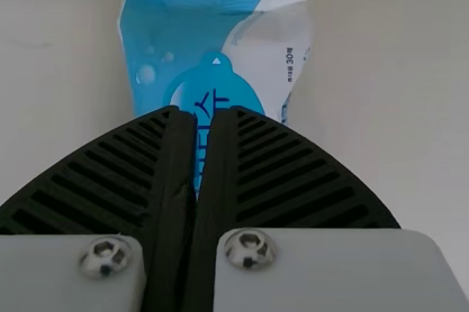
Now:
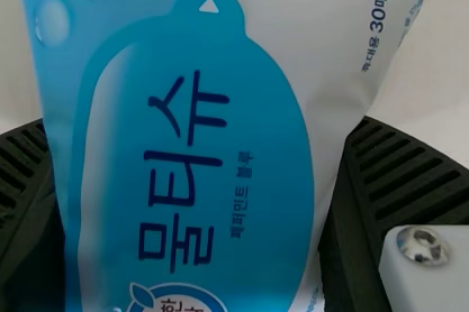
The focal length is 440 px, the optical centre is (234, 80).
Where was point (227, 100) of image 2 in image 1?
[228, 99]
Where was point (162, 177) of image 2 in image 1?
[203, 137]
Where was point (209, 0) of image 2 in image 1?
[216, 58]
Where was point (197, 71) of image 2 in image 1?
[214, 89]
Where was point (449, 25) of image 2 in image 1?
[340, 62]
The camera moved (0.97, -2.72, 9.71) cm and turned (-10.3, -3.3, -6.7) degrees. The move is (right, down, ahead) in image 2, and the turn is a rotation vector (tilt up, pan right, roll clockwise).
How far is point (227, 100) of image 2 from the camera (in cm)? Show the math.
Match in image 1: (228, 99)
Lens distortion: small
Without the rotation = (228, 99) rotated by (10.3, 3.3, 6.7) degrees = (256, 20)
Parallax in y = 20 - 100 = -80 px
Pixels from centre = 20 - 80 = -60 px
Depth = (focal length × move down - pixels from centre × move ahead) / parallax = (440 × (-2.72) - (-60) × 9.71) / (-80) = (-1196.8 - (-582.6)) / (-80) = -614.2 / (-80) = 7.7 cm
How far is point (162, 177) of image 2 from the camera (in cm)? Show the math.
Match in image 1: (203, 137)
Lens distortion: small
Without the rotation = (203, 137) rotated by (10.3, 3.3, 6.7) degrees = (227, 55)
Parallax in y = 55 - 177 = -122 px
Pixels from centre = 55 - 80 = -25 px
Depth = (focal length × move down - pixels from centre × move ahead) / parallax = (440 × (-2.72) - (-25) × 9.71) / (-122) = (-1196.8 - (-242.75)) / (-122) = -954.05 / (-122) = 7.8 cm
